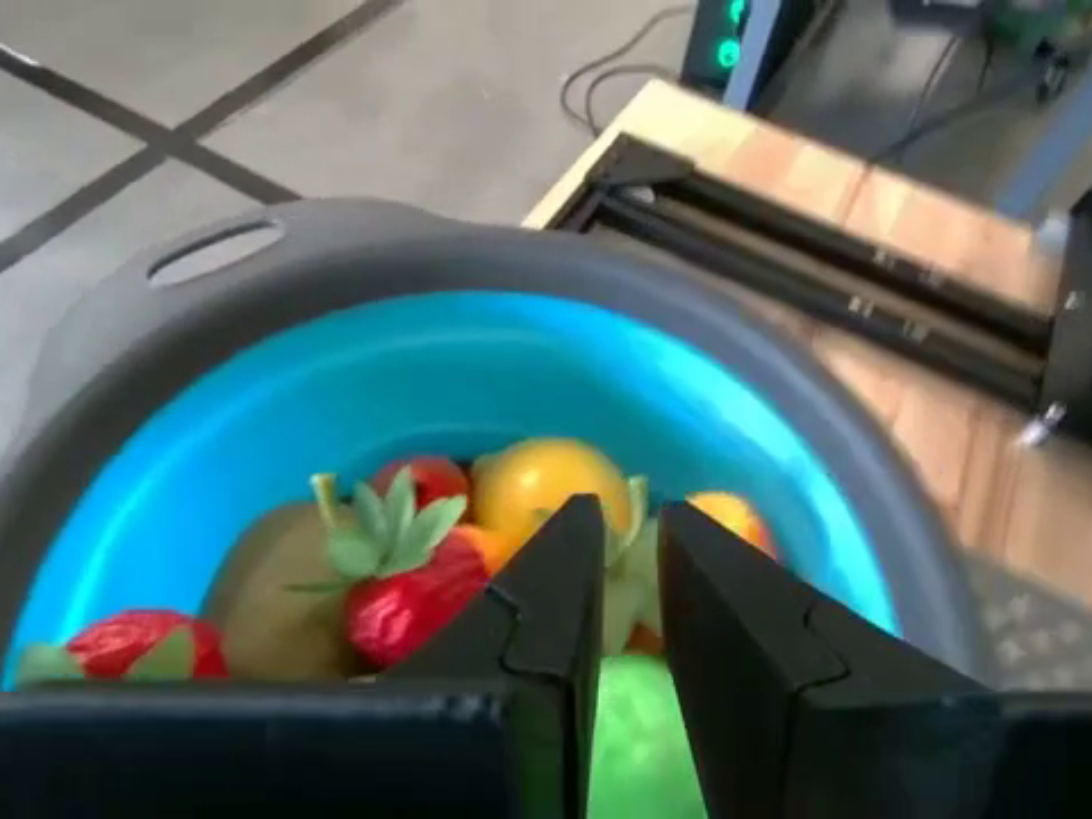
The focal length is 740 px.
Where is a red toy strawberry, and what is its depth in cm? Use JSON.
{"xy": [412, 569], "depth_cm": 14.8}
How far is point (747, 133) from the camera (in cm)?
58.6
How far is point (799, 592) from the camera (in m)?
0.07
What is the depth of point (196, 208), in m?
1.70
